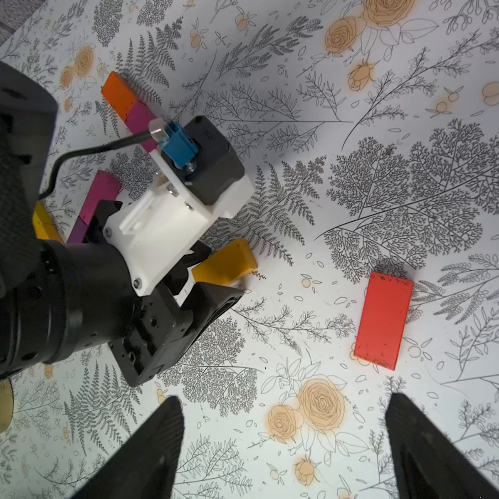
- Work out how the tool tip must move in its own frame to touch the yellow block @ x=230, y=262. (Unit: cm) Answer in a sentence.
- The TCP reaches the yellow block @ x=230, y=262 after a tool-frame translation of 4.9 centimetres left, 3.3 centimetres down and 15.9 centimetres forward.
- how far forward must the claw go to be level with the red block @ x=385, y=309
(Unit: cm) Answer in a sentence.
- To be level with the red block @ x=385, y=309, the gripper must still advance 9.8 centimetres.
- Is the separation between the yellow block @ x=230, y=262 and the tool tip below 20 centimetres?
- Yep
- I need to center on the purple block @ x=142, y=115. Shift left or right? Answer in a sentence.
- Relative to the gripper, the purple block @ x=142, y=115 is on the left.
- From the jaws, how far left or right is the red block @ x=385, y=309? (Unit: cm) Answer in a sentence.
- Compared with the fingertips, the red block @ x=385, y=309 sits off to the side by 7.2 centimetres right.
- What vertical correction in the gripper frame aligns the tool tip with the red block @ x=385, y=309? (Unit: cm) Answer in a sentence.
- In the end effector's frame, the vertical correction needed to align with the red block @ x=385, y=309 is 3.5 centimetres down.
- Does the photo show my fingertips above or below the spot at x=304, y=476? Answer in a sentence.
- The fingertips appear above the spot at x=304, y=476 in the photo.
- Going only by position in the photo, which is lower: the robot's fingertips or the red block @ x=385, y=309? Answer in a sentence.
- In the photo, the robot's fingertips appear lower than the red block @ x=385, y=309.
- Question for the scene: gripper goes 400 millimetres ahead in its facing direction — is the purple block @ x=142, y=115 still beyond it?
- Nope
